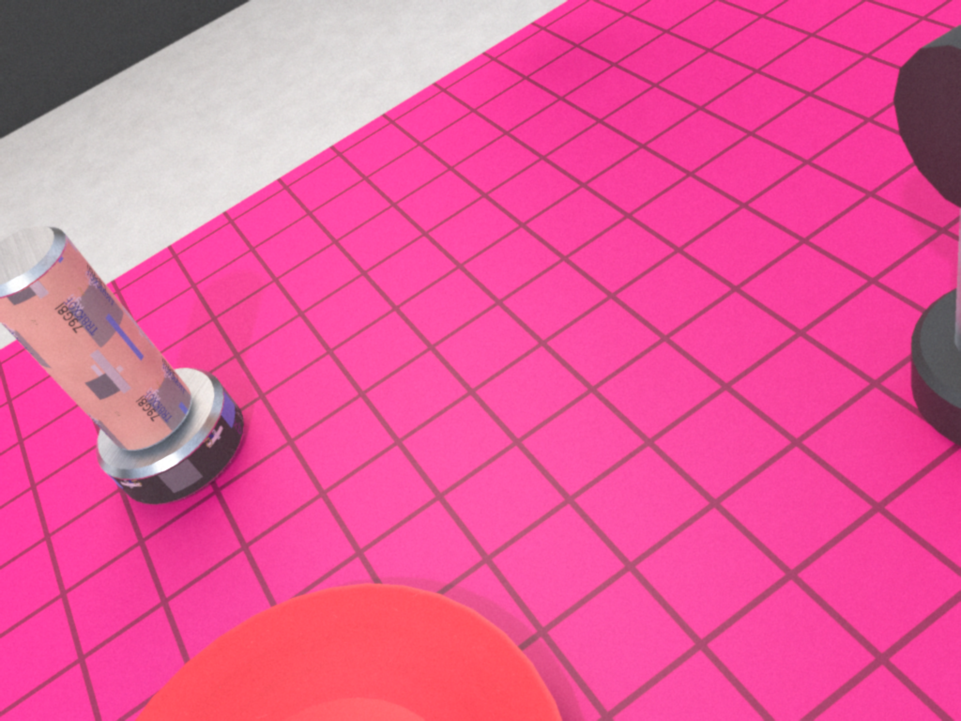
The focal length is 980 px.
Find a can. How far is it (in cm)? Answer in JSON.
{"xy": [183, 450], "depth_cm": 56.3}
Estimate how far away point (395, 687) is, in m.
0.450
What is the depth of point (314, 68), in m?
2.812
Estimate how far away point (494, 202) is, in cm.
68.8
